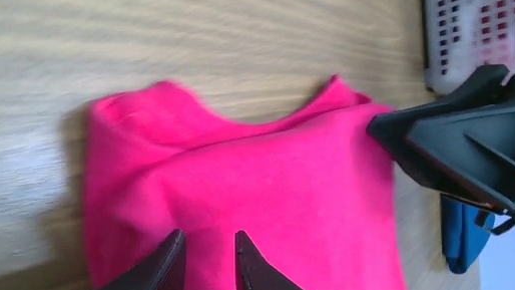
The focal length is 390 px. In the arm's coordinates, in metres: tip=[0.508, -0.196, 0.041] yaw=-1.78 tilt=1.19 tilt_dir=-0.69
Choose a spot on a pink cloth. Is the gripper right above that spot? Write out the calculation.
Pink cloth: at (302, 195)
Spot straight below the gripper: (195, 238)
Error right in the picture ≈ 0.070 m
Error up in the picture ≈ 0.021 m
Picture right, in the arm's axes = (cos(yaw), sin(yaw)) = (cos(-1.78), sin(-1.78)) = (-0.208, -0.978)
Picture up, in the arm's axes = (-sin(yaw), cos(yaw)) = (0.978, -0.208)
Move = error right · picture right + error up · picture up = 0.070 · (-0.208, -0.978) + 0.021 · (0.978, -0.208) = (0.006, -0.073) m
Goal = tip + move = (0.508, -0.196) + (0.006, -0.073) = (0.514, -0.269) m
Distance to move = √(0.006² + (-0.073)²) = 0.073 m
Lined up (within 0.02 m)? 0.073 ≥ 0.02, so no
